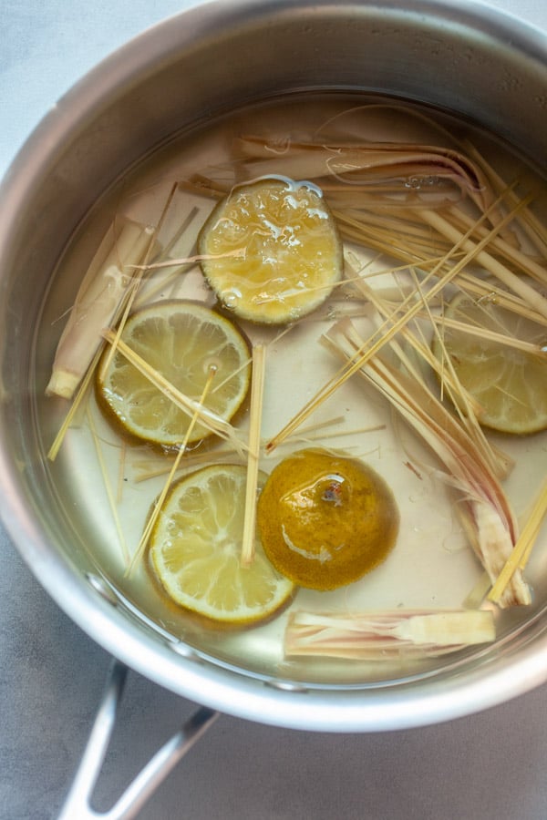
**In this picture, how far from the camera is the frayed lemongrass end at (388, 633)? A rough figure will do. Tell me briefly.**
Estimated at 11 inches.

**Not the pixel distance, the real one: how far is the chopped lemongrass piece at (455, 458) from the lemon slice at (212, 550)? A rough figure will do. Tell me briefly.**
~3 inches

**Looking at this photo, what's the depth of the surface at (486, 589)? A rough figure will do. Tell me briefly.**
12 inches, roughly.

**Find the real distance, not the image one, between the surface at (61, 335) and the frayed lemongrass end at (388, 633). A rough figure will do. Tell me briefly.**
Around 6 inches.

